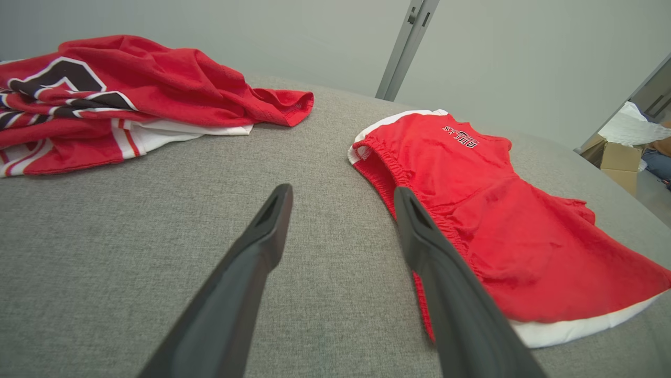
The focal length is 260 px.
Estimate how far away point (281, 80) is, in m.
0.39
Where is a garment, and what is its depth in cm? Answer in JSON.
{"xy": [110, 97], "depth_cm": 17.6}
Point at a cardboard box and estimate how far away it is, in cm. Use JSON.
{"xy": [614, 158], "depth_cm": 105.6}
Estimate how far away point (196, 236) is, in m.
0.17
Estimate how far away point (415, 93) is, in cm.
75.6
